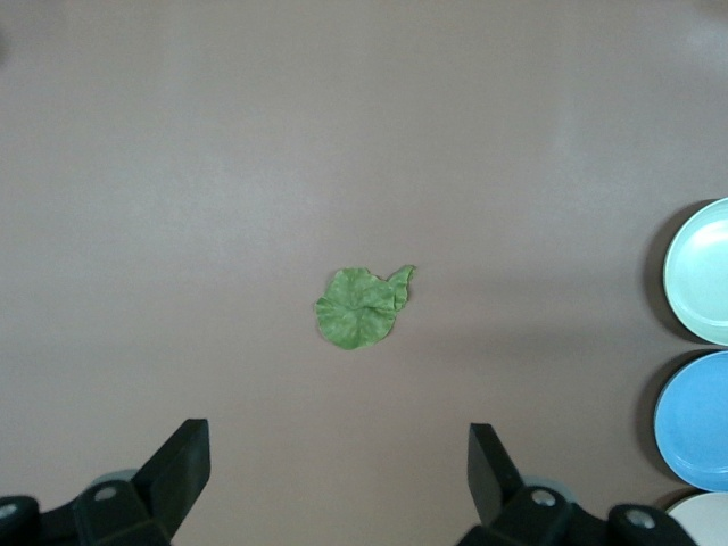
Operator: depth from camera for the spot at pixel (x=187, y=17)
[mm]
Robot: 577 millimeters.
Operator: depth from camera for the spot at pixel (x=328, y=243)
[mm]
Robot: 599 millimeters.
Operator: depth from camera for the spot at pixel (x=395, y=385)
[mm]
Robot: 614 millimeters.
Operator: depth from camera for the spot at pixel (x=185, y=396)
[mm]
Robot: 620 millimeters.
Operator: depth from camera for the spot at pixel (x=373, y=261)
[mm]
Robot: 600 millimeters.
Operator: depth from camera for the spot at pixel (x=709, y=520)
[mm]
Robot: 615 millimeters.
